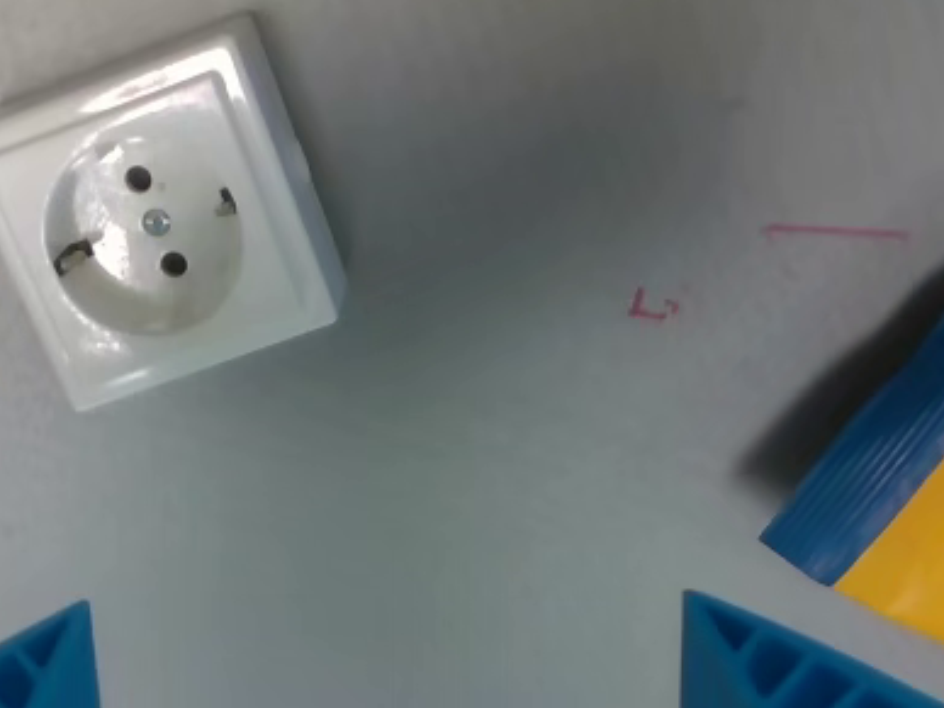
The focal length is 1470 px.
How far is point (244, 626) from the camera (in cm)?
38.8
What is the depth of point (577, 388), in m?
0.364
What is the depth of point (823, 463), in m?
0.345
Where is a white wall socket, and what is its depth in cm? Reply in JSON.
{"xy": [149, 203], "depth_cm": 31.1}
